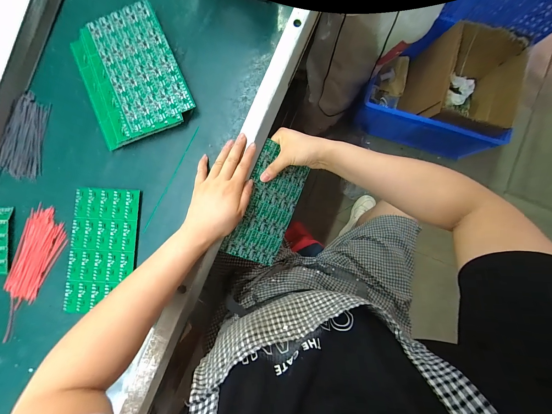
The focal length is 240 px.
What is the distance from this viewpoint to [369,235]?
1.850 feet

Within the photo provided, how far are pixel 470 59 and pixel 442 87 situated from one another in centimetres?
33.1

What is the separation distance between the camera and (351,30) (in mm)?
645

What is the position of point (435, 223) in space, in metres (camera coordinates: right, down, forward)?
(0.209, 0.022, 0.313)

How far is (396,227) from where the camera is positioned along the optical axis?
55.4cm

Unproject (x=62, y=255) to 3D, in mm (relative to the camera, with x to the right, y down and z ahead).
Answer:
(-331, 75, 371)

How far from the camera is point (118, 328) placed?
252 millimetres

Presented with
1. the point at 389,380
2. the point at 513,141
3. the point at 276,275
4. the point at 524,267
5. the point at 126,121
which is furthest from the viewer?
the point at 513,141

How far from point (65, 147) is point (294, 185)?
38.1cm

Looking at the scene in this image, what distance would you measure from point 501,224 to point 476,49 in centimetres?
104.3

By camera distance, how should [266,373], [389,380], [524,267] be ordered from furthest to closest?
[524,267] > [266,373] > [389,380]

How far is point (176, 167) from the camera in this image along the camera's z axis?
38.0 centimetres

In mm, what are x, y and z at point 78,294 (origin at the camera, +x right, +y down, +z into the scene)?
(-301, 132, 364)

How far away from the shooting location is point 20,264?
36.9cm

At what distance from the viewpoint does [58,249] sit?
0.37 meters

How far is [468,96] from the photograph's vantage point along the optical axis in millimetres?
1006

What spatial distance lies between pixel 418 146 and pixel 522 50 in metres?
0.42

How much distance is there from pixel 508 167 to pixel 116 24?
55.50 inches

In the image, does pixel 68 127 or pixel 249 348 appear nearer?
pixel 249 348

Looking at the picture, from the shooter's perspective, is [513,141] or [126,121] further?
[513,141]

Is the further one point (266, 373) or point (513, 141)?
point (513, 141)

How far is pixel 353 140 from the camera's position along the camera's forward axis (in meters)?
1.04

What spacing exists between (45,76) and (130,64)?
155 mm
